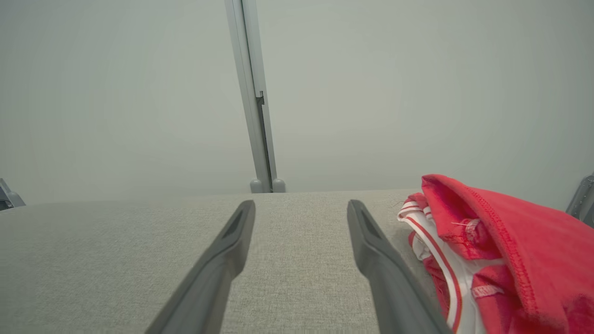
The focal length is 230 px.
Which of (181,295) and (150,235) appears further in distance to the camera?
(150,235)

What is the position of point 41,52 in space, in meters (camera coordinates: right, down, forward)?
(-0.723, -0.376, 0.610)

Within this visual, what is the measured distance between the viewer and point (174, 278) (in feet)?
0.778

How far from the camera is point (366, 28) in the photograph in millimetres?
537

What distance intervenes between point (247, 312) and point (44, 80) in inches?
36.89

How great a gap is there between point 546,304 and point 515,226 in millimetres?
61

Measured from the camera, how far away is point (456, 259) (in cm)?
17.3

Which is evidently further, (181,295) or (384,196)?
(384,196)

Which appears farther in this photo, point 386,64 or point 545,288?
point 386,64

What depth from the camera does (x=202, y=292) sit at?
63 millimetres

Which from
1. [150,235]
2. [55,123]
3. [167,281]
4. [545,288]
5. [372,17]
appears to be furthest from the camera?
[55,123]

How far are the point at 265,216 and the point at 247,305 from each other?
0.146 m

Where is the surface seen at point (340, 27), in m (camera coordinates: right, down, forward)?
(0.109, -0.376, 0.541)

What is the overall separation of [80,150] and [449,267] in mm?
1032

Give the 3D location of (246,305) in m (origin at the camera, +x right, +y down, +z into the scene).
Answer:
(-0.045, 0.110, 0.205)

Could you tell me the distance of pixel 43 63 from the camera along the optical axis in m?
0.624

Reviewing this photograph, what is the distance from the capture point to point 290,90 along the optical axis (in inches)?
24.31

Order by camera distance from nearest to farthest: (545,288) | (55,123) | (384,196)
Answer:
1. (545,288)
2. (384,196)
3. (55,123)

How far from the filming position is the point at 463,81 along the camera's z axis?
0.570m

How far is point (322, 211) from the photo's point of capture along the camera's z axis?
1.120 ft

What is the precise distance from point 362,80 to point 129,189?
845 millimetres

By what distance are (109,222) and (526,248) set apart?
1.628 ft

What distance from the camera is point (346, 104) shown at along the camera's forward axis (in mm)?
621
